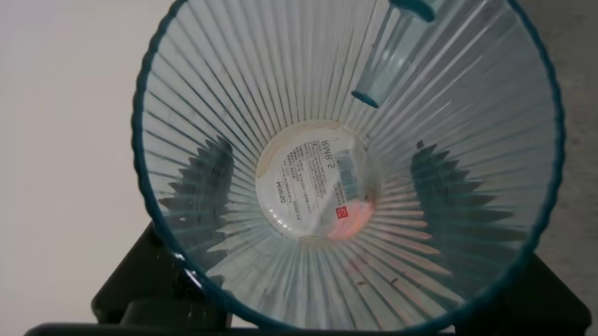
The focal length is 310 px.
distance camera to pixel 39,36 - 13.9 inches
camera range to pixel 26,137 - 14.5 inches
straight-line distance pixel 119,208 to pixel 39,36 - 8.8 inches
